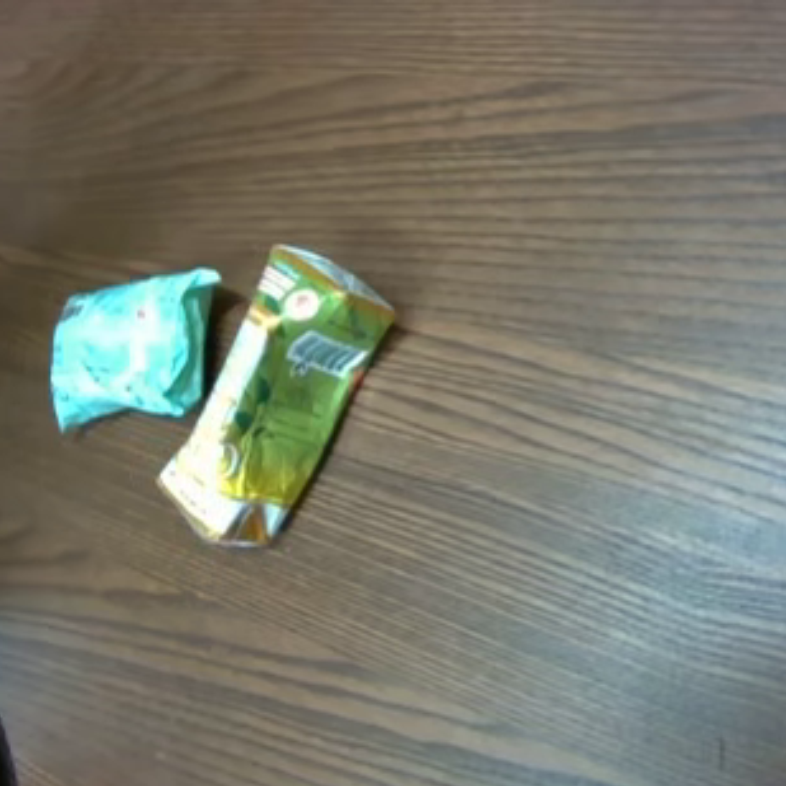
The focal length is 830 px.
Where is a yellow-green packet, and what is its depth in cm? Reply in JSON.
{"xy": [237, 474], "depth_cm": 36.6}
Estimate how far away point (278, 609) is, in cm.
40.4
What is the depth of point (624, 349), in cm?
35.1
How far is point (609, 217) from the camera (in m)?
0.362
